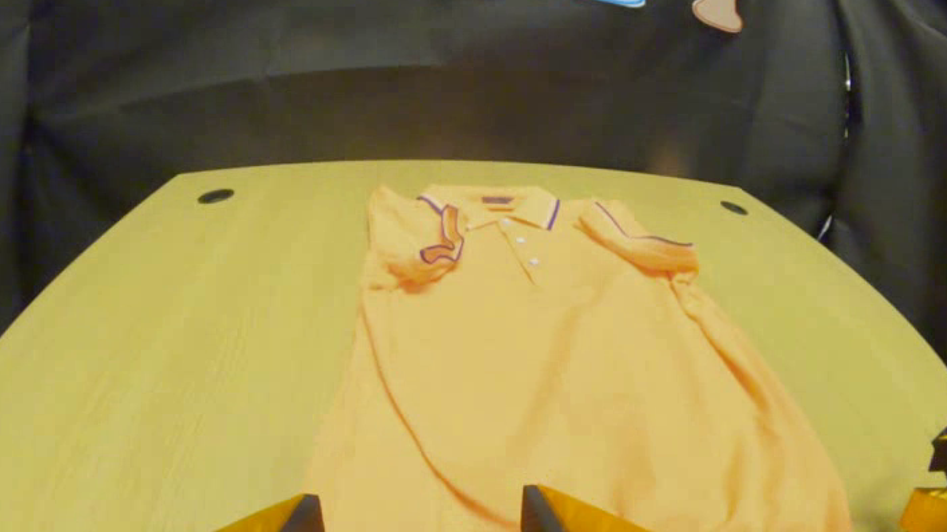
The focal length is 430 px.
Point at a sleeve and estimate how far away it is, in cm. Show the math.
Location: (404, 231)
Edge pixels: (368, 236), (462, 238)
Size in pixels = sqrt((462 - 368)^2 + (238 - 236)^2) = 94 px
True size ≈ 9.6 cm
Depth = focal length * true size / size in pixels = 430 * 9.6 / 94 = 43.9 cm
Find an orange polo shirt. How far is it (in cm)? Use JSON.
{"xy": [554, 367], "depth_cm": 29.6}
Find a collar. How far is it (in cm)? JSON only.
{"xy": [488, 204], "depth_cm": 52.4}
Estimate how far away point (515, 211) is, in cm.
50.9
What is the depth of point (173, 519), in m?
0.191
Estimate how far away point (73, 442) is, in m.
0.222
